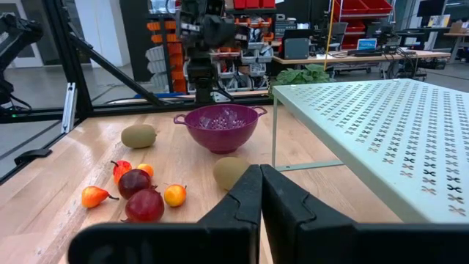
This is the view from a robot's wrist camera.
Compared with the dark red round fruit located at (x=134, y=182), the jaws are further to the right in the image.
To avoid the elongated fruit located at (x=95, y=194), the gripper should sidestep right.
